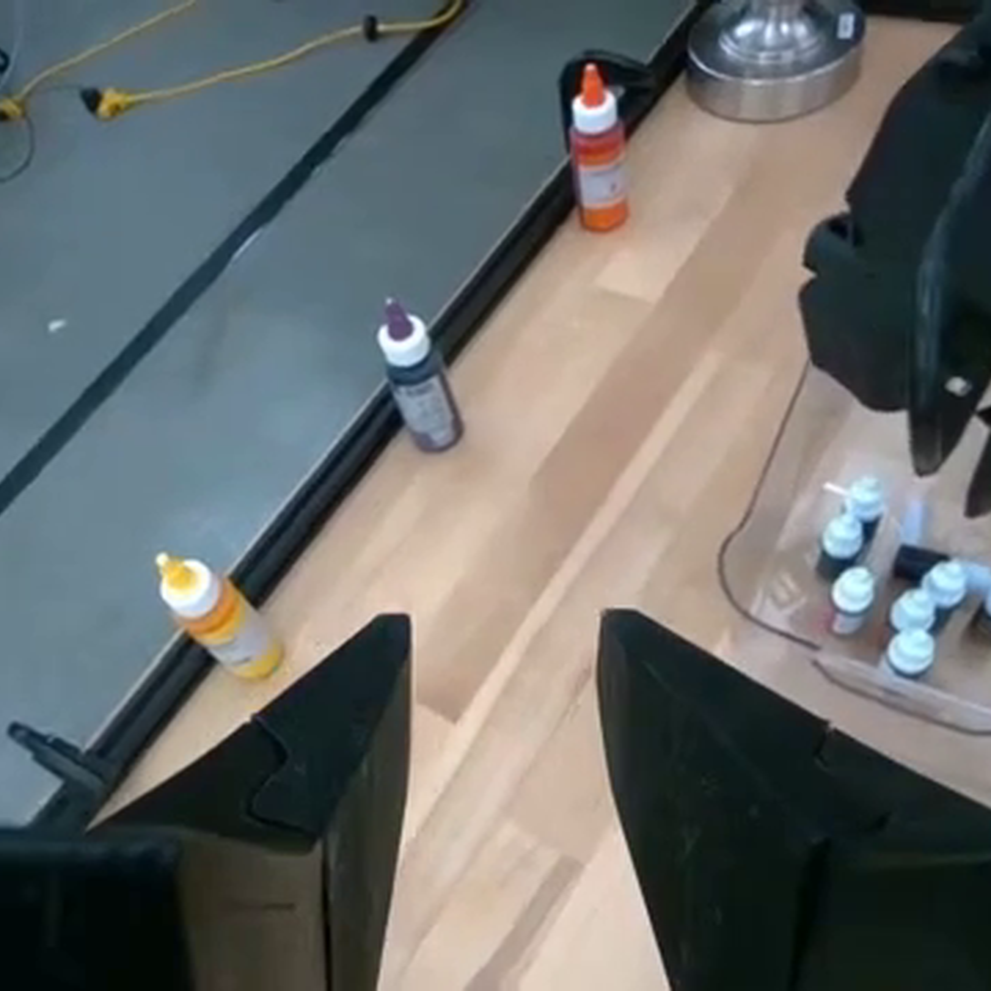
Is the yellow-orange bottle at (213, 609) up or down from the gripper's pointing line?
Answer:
Down.
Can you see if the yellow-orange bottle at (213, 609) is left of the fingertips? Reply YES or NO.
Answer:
YES
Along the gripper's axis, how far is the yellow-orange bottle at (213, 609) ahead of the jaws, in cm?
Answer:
Approx. 31.4 cm.
